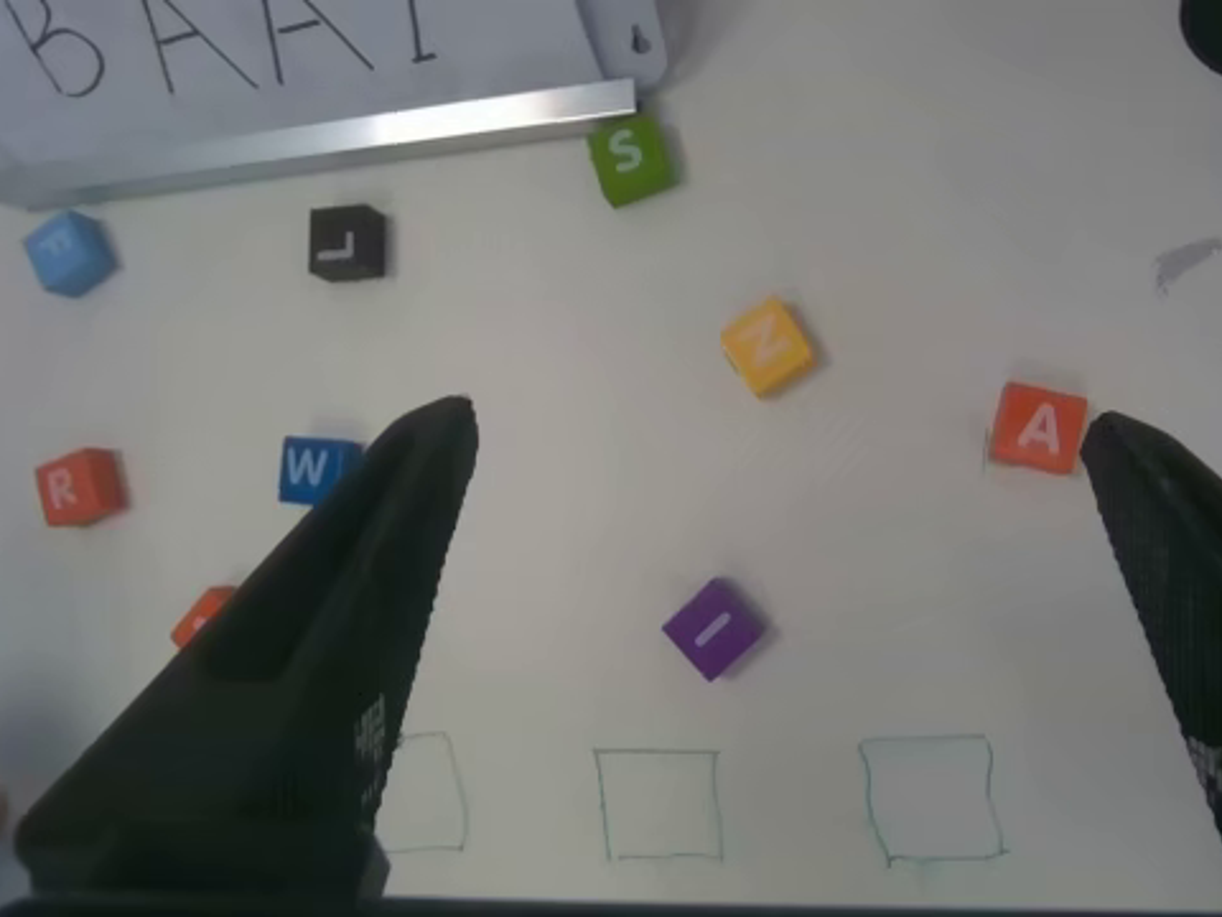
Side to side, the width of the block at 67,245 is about 3.5 cm.
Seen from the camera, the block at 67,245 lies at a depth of 39.4 cm.
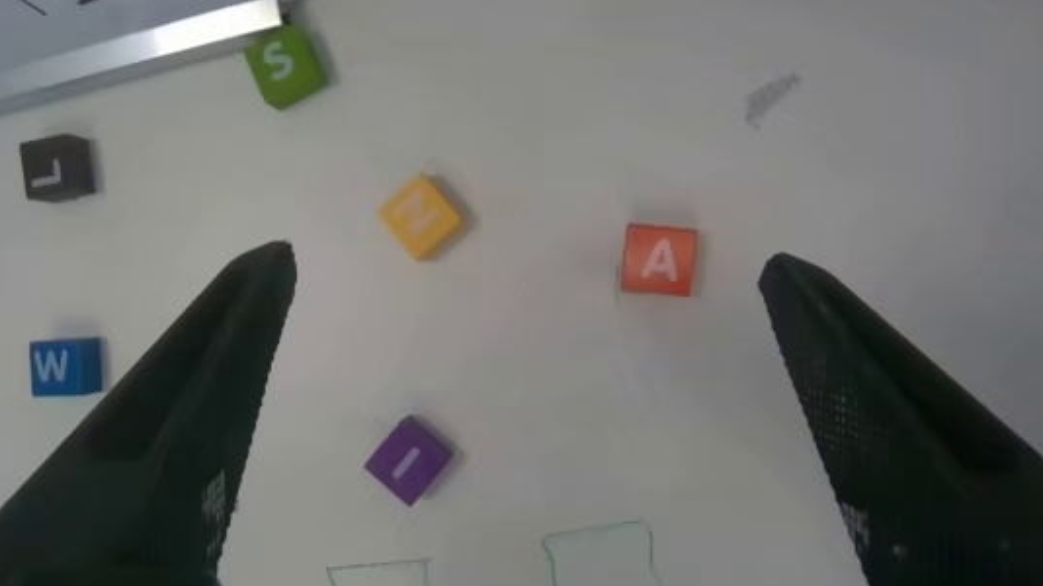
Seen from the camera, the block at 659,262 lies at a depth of 27.8 cm.
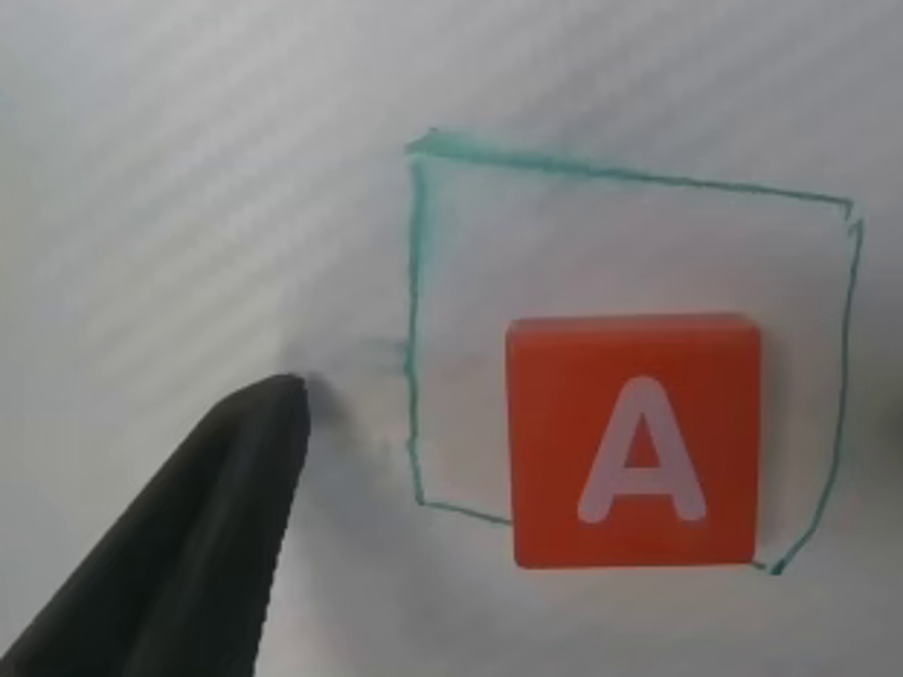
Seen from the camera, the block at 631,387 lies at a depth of 11.0 cm.
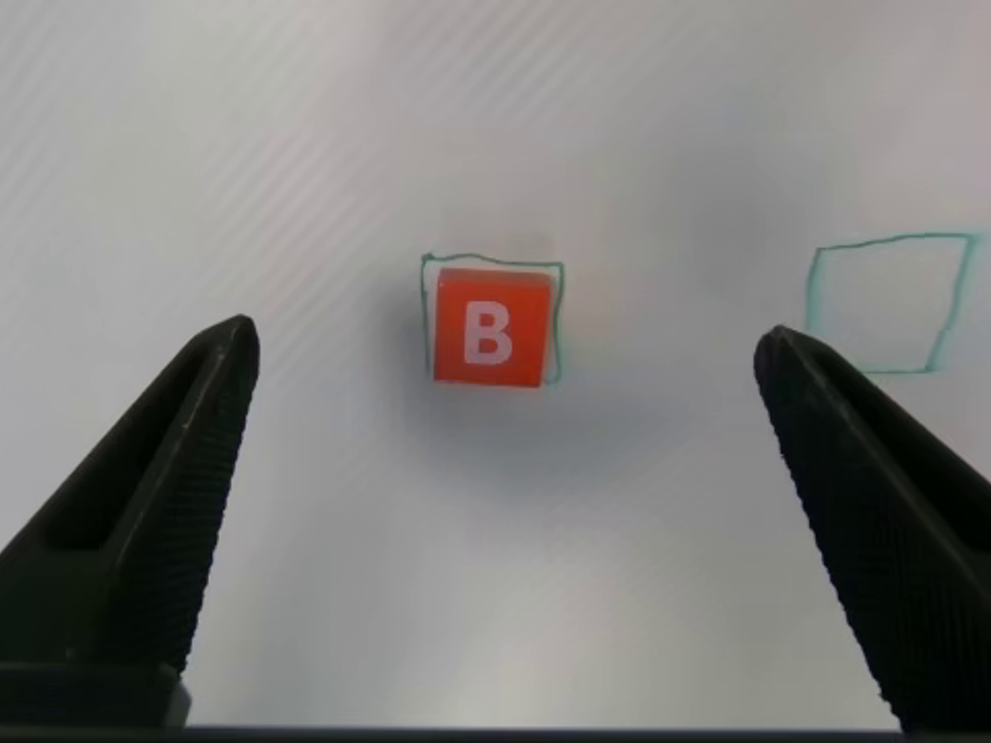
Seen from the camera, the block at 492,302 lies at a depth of 17.7 cm.
